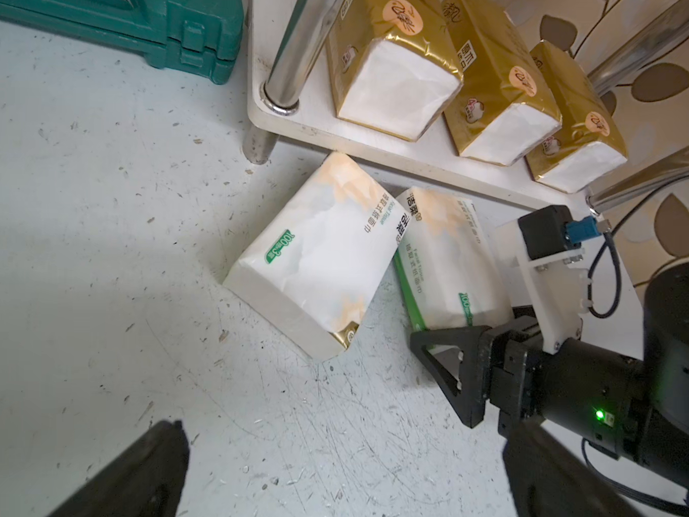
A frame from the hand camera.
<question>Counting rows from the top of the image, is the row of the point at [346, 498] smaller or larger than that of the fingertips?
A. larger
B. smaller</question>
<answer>A. larger</answer>
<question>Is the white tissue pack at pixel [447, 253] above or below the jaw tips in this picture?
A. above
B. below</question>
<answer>A. above</answer>
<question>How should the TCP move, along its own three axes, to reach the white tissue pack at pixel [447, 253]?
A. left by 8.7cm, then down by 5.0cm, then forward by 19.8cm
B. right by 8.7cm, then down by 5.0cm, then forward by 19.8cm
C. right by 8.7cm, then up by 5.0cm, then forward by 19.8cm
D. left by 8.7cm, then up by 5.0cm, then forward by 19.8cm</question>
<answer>B. right by 8.7cm, then down by 5.0cm, then forward by 19.8cm</answer>
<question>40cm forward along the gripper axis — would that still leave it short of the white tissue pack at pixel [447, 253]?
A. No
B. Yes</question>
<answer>A. No</answer>
